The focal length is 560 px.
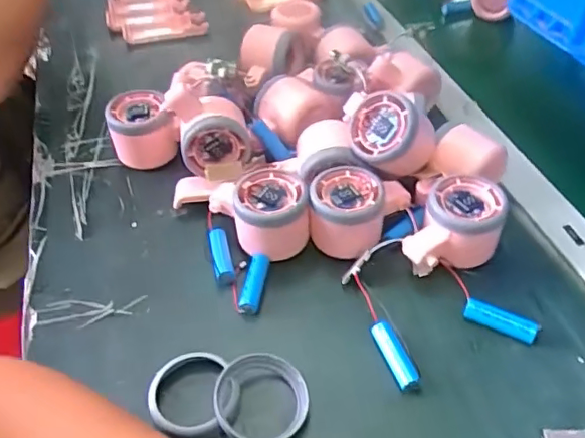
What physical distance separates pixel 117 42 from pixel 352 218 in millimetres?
469

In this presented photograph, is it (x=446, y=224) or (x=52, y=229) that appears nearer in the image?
(x=446, y=224)

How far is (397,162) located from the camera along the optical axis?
1.465 feet

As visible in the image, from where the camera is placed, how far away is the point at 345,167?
17.33 inches

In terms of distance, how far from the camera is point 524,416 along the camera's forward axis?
348mm

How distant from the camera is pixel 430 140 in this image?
452 mm

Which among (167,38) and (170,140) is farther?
(167,38)

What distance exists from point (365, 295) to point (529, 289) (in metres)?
0.12

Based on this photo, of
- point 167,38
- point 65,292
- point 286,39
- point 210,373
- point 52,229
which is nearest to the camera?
point 210,373

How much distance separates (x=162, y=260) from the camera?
17.75 inches

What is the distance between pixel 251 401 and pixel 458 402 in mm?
137

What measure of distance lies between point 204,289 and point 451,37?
55.4cm

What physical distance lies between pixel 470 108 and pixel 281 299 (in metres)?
0.31

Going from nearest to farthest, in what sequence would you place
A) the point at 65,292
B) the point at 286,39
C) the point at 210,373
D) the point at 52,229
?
the point at 210,373 → the point at 65,292 → the point at 52,229 → the point at 286,39

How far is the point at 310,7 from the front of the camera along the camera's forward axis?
2.065 ft

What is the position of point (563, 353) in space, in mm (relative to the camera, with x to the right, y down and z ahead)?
(186, 92, 376)

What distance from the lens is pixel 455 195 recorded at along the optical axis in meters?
0.42

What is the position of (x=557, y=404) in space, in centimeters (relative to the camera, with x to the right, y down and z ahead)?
(16.9, 11.8, 34.9)

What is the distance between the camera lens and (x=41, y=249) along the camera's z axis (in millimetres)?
466

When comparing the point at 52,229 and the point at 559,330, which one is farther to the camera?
the point at 52,229

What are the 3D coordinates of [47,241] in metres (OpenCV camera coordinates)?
(-0.201, 0.019, 0.469)

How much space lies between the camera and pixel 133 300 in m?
0.42

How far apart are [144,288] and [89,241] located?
75 mm
